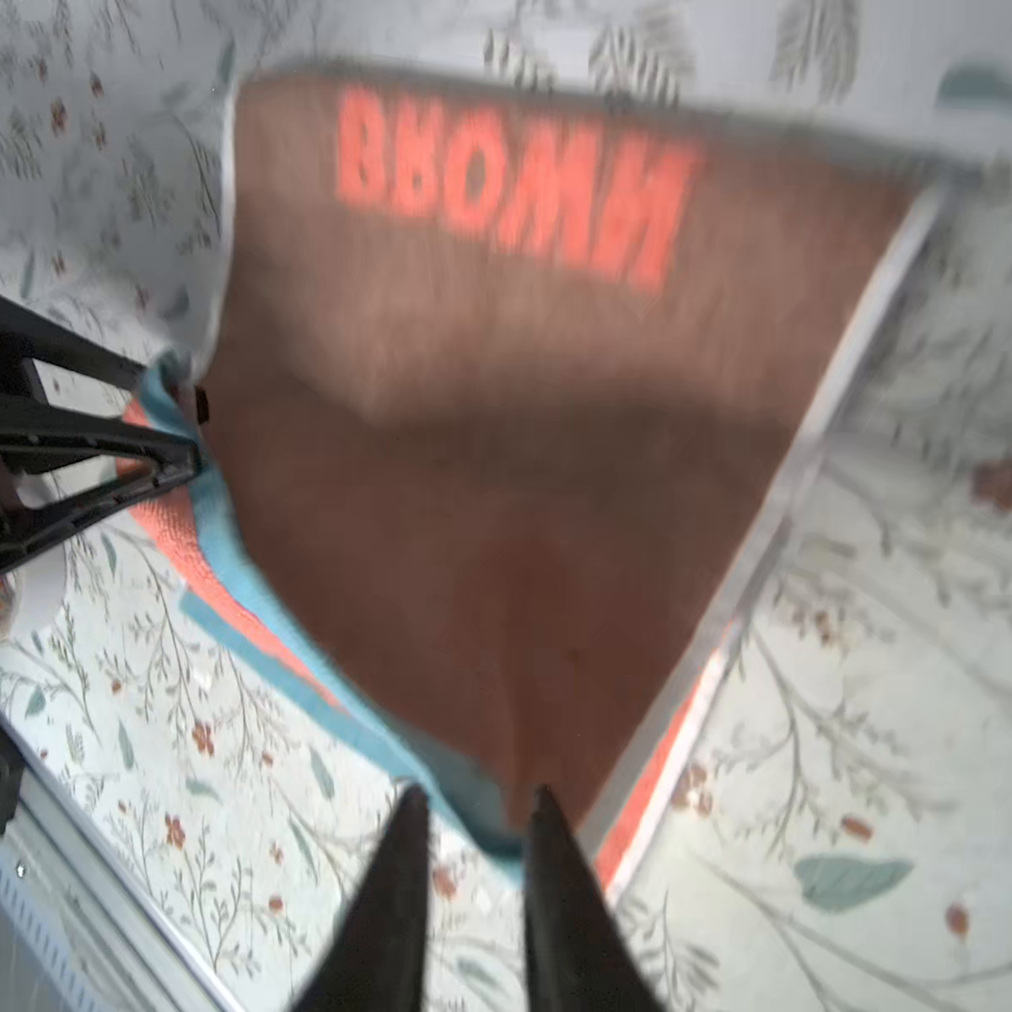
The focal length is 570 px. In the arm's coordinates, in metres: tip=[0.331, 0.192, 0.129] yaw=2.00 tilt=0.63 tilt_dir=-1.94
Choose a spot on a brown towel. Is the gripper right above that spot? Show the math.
Brown towel: pixel (543, 300)
Going straight down, the gripper lands at: (623, 641)
Offset right in the picture ≈ -0.028 m
Offset up in the picture ≈ 0.112 m
Picture right, in the arm's axes = (cos(yaw), sin(yaw)) = (cos(2.00), sin(2.00)) = (-0.416, 0.909)
Picture up, in the arm's axes = (-sin(yaw), cos(yaw)) = (-0.909, -0.416)
Move = offset right × picture right + offset up × picture up = -0.028 × (-0.416, 0.909) + 0.112 × (-0.909, -0.416) = (-0.090, -0.072) m
Goal = tip + move = (0.331, 0.192) + (-0.090, -0.072) = (0.241, 0.120) m
Length of the move = √((-0.090)² + (-0.072)²) = 0.115 m
Lined up (within 0.02 m)? 0.115 ≥ 0.02, so no
